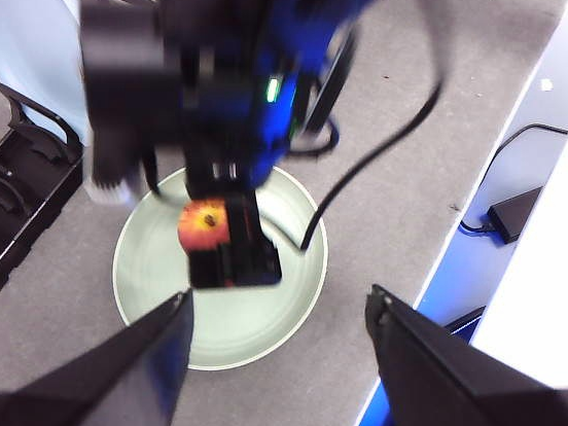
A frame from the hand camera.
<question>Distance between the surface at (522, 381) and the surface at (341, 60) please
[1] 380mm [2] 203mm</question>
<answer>2</answer>
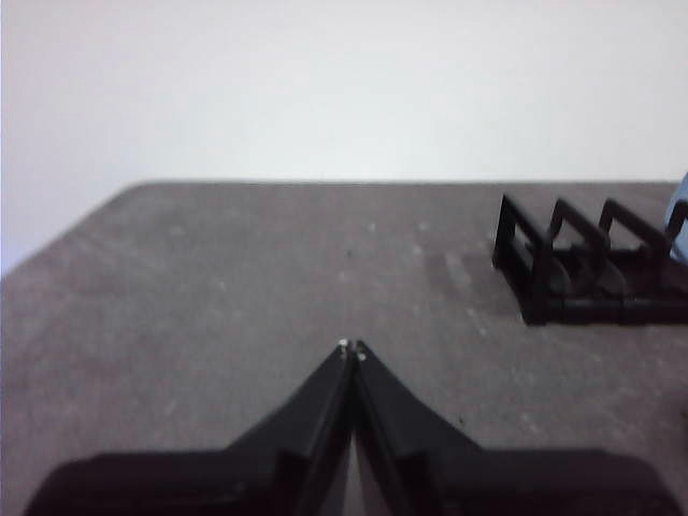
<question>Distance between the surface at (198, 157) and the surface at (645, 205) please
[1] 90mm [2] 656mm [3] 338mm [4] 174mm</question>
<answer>2</answer>
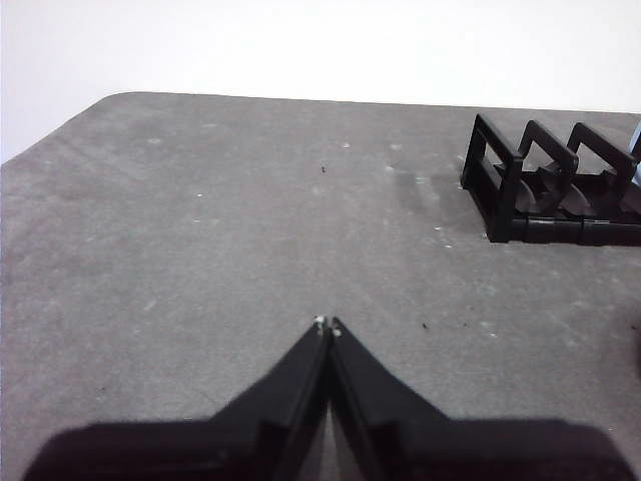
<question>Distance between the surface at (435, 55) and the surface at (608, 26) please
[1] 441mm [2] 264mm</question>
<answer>2</answer>
